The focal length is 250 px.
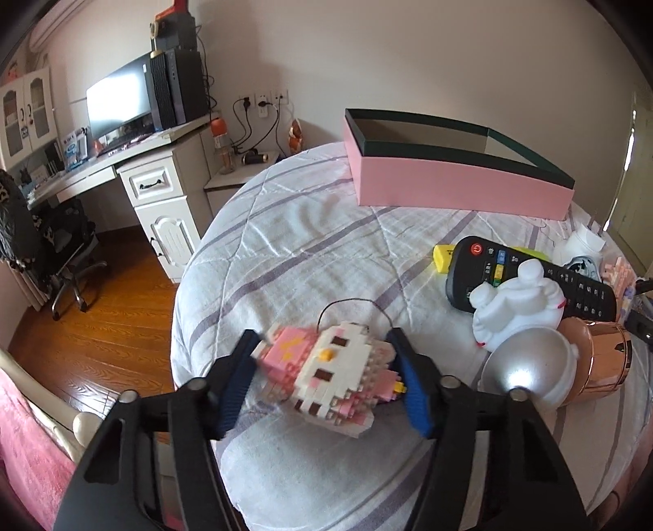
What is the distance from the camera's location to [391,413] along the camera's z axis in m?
0.089

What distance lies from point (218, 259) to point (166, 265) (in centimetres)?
114.4

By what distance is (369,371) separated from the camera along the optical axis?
0.087 meters

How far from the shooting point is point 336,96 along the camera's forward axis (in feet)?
3.466

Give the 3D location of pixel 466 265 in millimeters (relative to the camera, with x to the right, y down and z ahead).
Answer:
(82, -2, 125)

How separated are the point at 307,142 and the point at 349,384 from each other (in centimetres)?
135.5

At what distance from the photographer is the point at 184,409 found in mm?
59

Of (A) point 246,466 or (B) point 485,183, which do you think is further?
(B) point 485,183

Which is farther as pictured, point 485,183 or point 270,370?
point 485,183

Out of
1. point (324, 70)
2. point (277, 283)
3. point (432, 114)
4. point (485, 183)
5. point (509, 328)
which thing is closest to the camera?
point (509, 328)

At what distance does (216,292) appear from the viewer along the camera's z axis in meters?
0.143

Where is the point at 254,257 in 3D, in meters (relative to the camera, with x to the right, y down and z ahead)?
(-0.045, -0.008, 0.165)

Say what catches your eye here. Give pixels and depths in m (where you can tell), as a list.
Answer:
- striped quilt [294,245]: 0.172 m
- white figurine [518,298]: 0.082 m
- silver dome [531,368]
- black remote [468,277]: 0.123 m

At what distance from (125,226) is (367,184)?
208.3 cm

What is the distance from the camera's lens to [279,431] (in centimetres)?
8.7

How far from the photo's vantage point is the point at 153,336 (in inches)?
36.56

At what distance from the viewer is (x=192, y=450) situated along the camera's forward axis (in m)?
0.045

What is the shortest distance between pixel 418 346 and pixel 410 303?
28 mm
